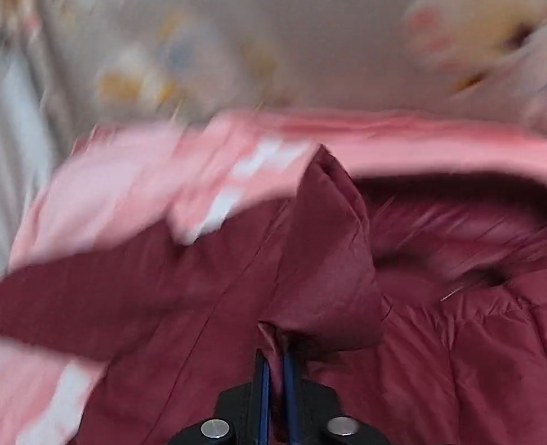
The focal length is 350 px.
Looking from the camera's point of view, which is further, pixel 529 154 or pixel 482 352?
pixel 529 154

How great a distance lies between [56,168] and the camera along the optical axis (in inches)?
21.19

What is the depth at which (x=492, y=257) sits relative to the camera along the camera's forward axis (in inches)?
9.23

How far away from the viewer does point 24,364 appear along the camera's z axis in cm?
27.8

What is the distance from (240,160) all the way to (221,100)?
117 mm

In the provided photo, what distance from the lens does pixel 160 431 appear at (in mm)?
183

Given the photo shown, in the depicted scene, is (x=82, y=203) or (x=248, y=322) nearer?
(x=248, y=322)

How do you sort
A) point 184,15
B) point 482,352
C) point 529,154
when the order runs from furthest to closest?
point 184,15 → point 529,154 → point 482,352

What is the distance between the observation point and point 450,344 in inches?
7.56

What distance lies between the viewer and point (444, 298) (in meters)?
0.223

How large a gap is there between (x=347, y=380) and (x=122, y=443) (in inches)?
6.08

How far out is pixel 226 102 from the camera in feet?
1.720

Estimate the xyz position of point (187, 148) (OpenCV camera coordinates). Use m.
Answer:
(-0.135, -0.119, 0.531)

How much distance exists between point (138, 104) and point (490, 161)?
54.8cm

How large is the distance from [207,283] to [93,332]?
0.115 m

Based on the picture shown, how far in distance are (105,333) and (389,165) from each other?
34.7 cm

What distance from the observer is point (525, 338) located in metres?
0.164

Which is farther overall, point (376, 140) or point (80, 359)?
point (376, 140)

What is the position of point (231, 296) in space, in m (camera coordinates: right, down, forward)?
(-0.034, 0.058, 0.273)

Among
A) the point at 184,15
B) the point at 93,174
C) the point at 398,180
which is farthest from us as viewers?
the point at 93,174

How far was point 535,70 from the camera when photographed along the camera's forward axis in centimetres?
29.7

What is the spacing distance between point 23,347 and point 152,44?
18.05 inches

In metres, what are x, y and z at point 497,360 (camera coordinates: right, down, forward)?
(0.134, 0.076, 0.162)
